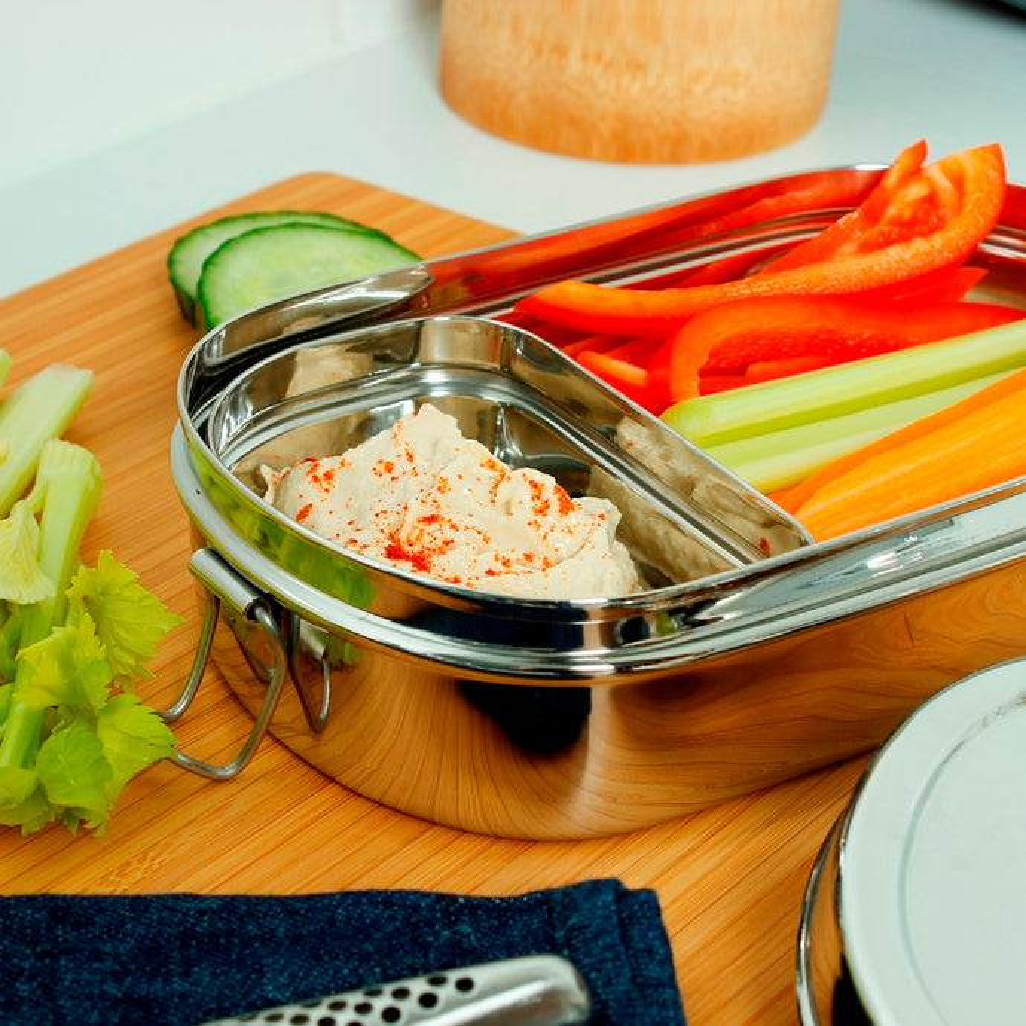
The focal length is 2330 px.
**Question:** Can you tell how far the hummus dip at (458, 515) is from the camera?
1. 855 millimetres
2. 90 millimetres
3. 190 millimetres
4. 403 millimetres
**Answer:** 4

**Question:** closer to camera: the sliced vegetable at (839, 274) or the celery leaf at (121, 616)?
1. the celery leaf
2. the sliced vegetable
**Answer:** 1

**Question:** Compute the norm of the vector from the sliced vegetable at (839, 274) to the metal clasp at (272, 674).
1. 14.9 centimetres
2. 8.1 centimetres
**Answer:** 1

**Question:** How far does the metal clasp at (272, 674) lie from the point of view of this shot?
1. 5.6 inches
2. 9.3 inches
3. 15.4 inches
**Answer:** 3

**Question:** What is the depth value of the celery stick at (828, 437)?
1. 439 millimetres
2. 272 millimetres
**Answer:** 1

